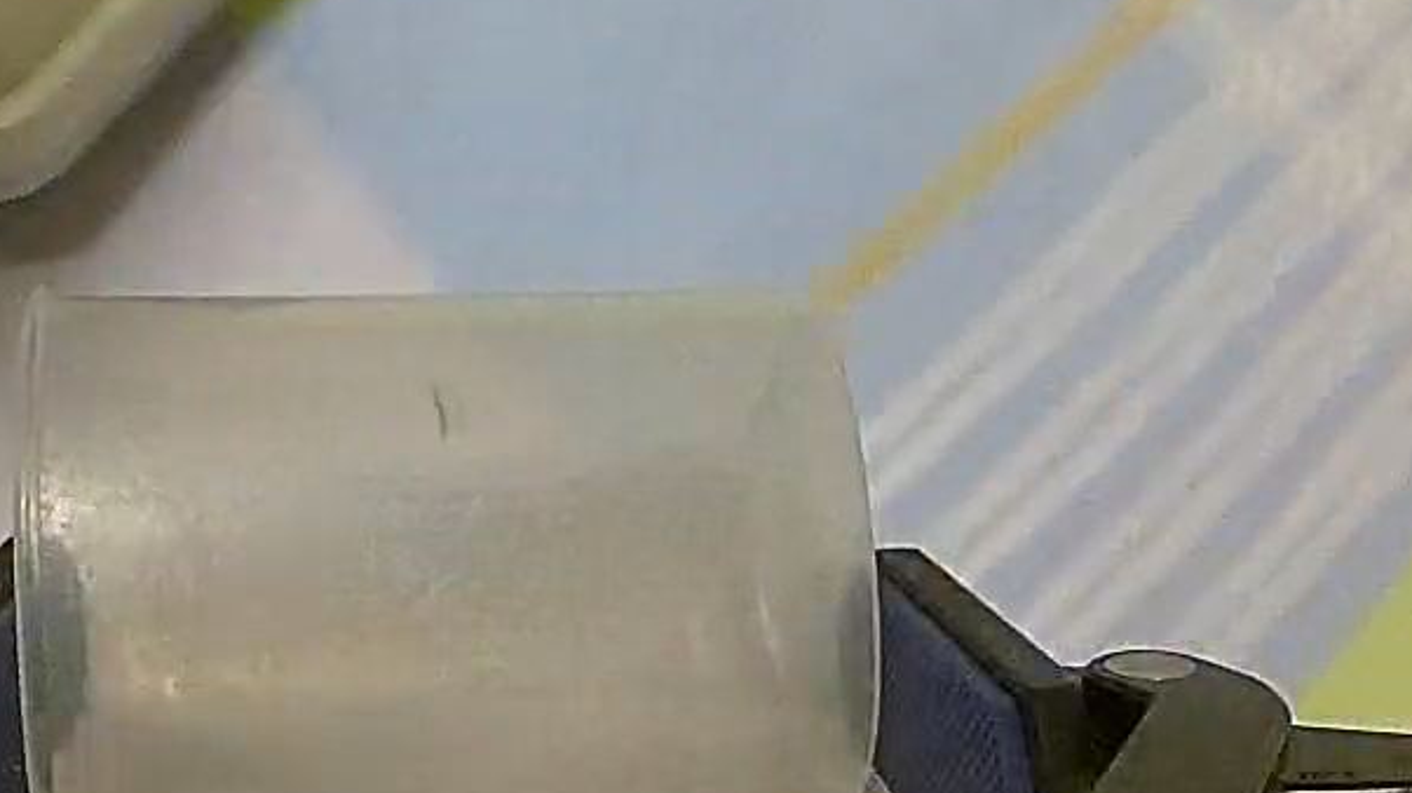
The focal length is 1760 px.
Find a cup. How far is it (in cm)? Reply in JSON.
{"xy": [451, 594], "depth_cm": 11.7}
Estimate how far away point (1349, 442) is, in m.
0.182
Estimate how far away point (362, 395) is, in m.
0.123
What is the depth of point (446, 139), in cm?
19.9
